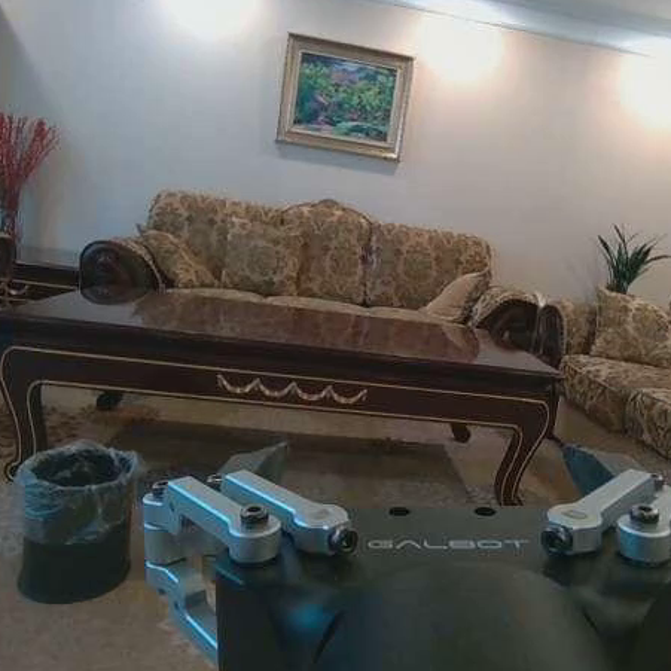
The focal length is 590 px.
(1) From end to end, how long is the bin? I need it in meters.
Solution: 0.3 meters
(2) From the bin, how far is the table? I need it in meters.
Solution: 0.7 meters
